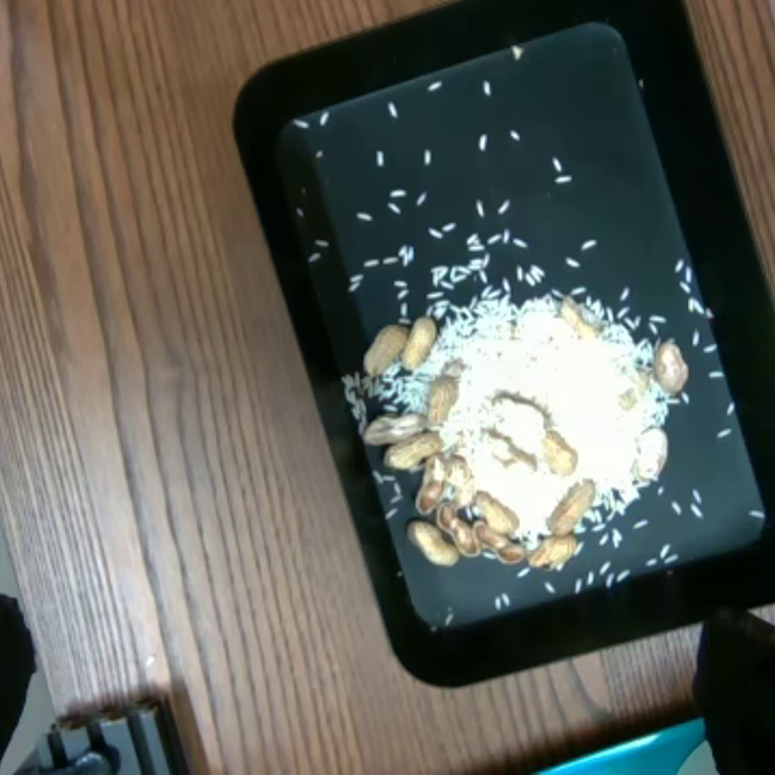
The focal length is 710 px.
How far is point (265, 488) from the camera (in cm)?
33.5
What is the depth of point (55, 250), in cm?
33.7
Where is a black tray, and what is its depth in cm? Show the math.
Position in the image: (466, 637)
Opposite edges: (315, 393), (757, 259)
Apparent size = √((757 - 315)² + (393 - 259)²) = 462 px
True size ≈ 19.2 cm
Depth = focal length × true size / apparent size = 710 × 19.2 / 462 = 29.5 cm
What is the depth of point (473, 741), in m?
0.33
